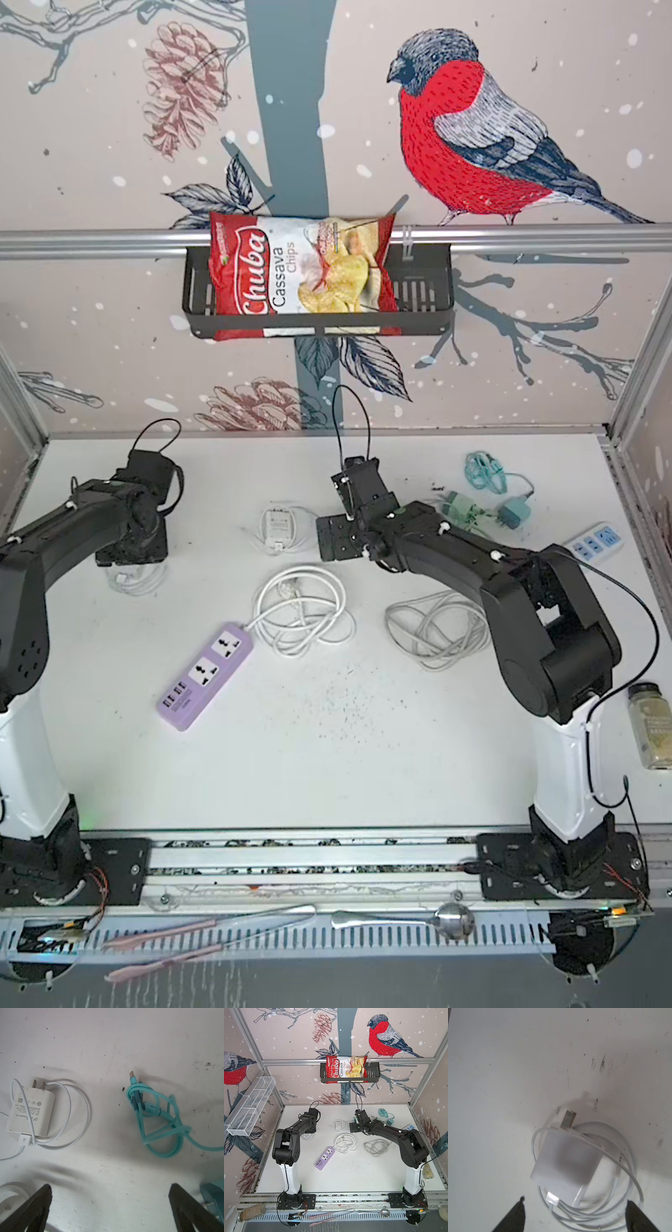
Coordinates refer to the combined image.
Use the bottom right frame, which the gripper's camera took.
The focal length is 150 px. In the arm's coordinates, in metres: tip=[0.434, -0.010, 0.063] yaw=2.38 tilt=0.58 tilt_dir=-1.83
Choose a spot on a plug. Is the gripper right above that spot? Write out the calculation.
Plug: pixel (564, 1163)
Spot straight below the gripper: (582, 1190)
Offset right in the picture ≈ -0.015 m
Offset up in the picture ≈ 0.020 m
Picture right, in the arm's axes = (cos(yaw), sin(yaw)) = (cos(2.38), sin(2.38)) = (-0.724, 0.690)
Picture up, in the arm's axes = (-sin(yaw), cos(yaw)) = (-0.690, -0.724)
Move = offset right × picture right + offset up × picture up = -0.015 × (-0.724, 0.690) + 0.020 × (-0.690, -0.724) = (-0.003, -0.025) m
Goal = tip + move = (0.434, -0.010) + (-0.003, -0.025) = (0.431, -0.035) m
Distance to move = √((-0.003)² + (-0.025)²) = 0.025 m
Lined up (within 0.02 m)? 0.025 ≥ 0.02, so no
